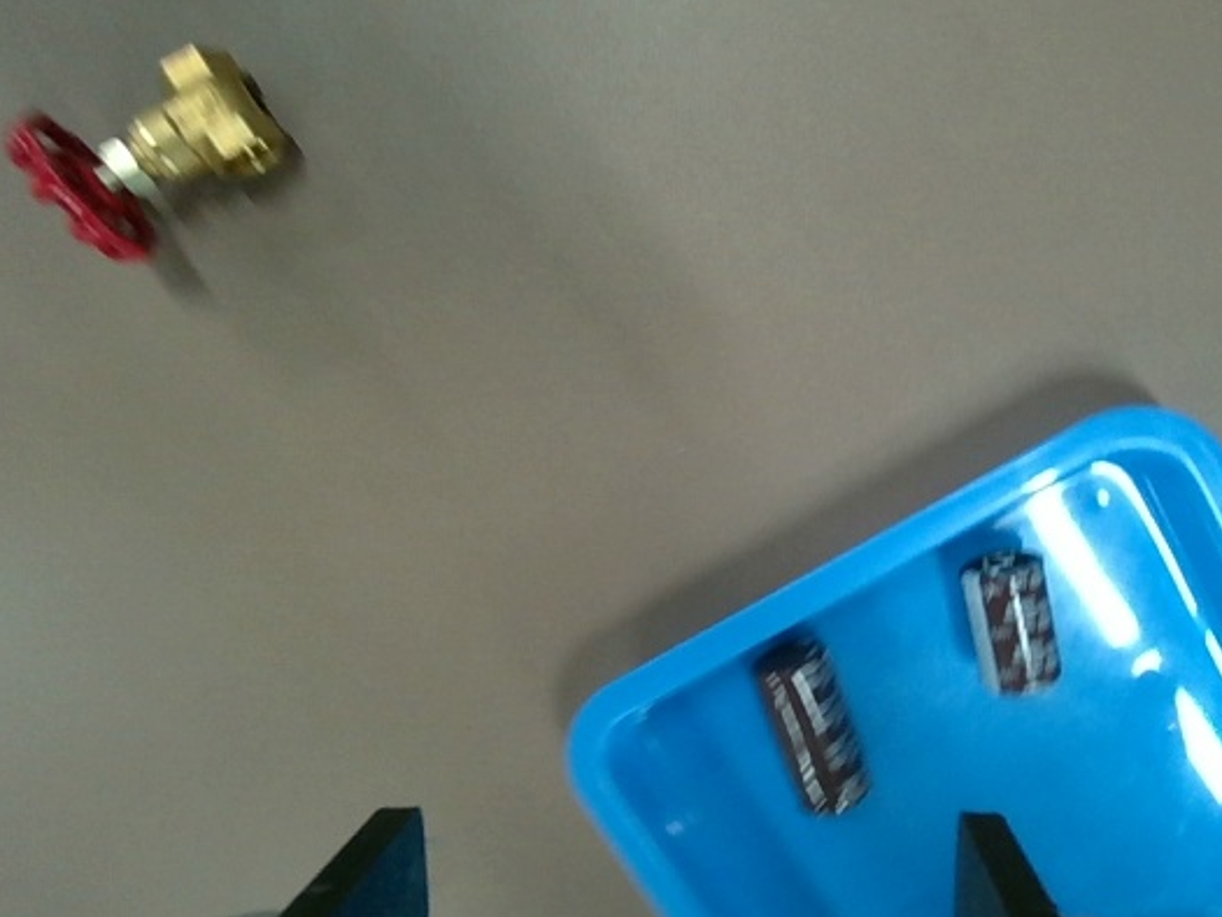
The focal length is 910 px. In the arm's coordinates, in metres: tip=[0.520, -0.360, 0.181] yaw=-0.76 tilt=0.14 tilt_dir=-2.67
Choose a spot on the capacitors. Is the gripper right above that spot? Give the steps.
Capacitors: at (813, 727)
Spot straight below the gripper: (743, 573)
Error right in the image ~ 0.026 m
Error up in the image ~ -0.049 m
Image right, in the arm's axes = (cos(yaw), sin(yaw)) = (cos(-0.76), sin(-0.76)) = (0.725, -0.689)
Image up, in the arm's axes = (-sin(yaw), cos(yaw)) = (0.689, 0.725)
Move = error right * image right + error up * image up = 0.026 * (0.725, -0.689) + (-0.049) * (0.689, 0.725) = (-0.015, -0.053) m
New position = tip + move = (0.520, -0.360) + (-0.015, -0.053) = (0.505, -0.413) m
Distance to move = sqrt((-0.015)**2 + (-0.053)**2) = 0.055 m
Lined up (within 0.02 m)? 0.055 >= 0.02, so no
